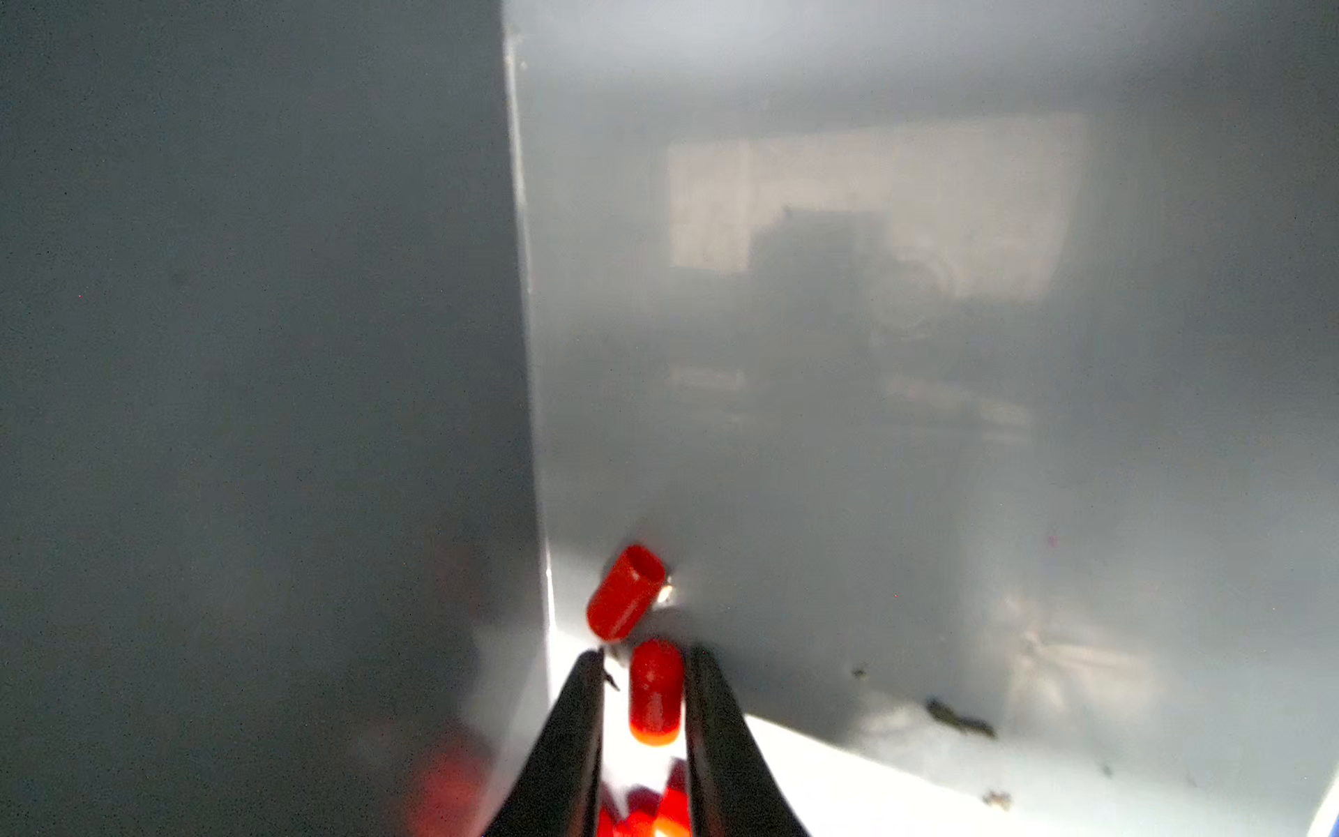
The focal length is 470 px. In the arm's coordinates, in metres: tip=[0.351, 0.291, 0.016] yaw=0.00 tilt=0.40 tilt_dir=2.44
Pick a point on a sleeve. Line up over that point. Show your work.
Sleeve: at (655, 688)
Going straight down, the gripper lands at: (652, 677)
Error right in the picture ≈ 0.002 m
Error up in the picture ≈ 0.001 m
Picture right, in the arm's axes = (cos(yaw), sin(yaw)) = (cos(0.00), sin(0.00)) = (1.000, 0.000)
Picture up, in the arm's axes = (-sin(yaw), cos(yaw)) = (0.000, 1.000)
Move = error right × picture right + error up × picture up = 0.002 × (1.000, 0.000) + 0.001 × (0.000, 1.000) = (0.002, 0.001) m
Target = tip + move = (0.351, 0.291) + (0.002, 0.001) = (0.353, 0.292) m
Length of the move = √(0.002² + 0.001²) = 0.002 m
Lined up before moving (within 0.02 m)? 0.002 < 0.02, so yes
